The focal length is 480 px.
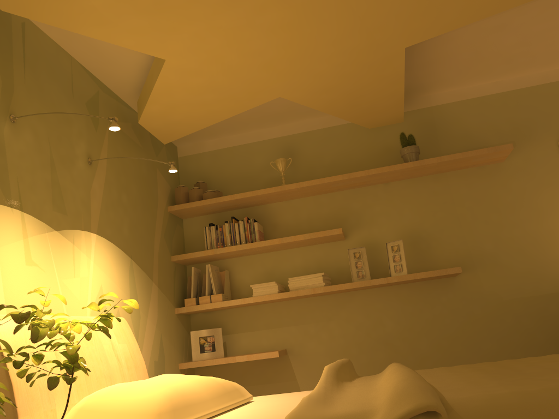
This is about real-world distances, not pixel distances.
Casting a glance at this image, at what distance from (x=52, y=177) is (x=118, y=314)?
0.90m

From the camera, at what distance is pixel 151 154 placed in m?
3.71

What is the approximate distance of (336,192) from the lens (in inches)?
153

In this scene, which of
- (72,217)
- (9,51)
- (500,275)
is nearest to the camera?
(9,51)

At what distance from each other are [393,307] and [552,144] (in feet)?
5.63

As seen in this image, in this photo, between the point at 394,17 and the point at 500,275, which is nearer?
the point at 394,17

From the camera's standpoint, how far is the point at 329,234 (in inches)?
139

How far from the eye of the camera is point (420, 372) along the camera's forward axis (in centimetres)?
227

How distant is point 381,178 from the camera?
3.69 metres

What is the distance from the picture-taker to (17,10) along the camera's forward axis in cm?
207

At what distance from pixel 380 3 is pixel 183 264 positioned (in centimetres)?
252

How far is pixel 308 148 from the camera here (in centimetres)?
404

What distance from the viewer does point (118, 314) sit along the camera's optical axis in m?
2.85

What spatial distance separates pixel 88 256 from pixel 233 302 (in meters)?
1.24

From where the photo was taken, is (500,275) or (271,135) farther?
(271,135)

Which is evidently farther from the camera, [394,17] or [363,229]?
[363,229]

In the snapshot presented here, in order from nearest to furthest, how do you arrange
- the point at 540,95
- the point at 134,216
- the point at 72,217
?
1. the point at 72,217
2. the point at 134,216
3. the point at 540,95

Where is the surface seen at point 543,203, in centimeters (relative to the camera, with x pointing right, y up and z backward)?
(194, 4, -356)

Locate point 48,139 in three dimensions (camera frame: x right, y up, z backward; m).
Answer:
(-1.18, 0.36, -2.48)

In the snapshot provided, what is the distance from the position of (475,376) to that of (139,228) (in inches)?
89.8

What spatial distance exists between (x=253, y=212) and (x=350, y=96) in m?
1.30

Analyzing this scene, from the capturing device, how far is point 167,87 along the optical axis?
282cm

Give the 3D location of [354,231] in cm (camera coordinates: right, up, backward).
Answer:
(59, -17, -380)
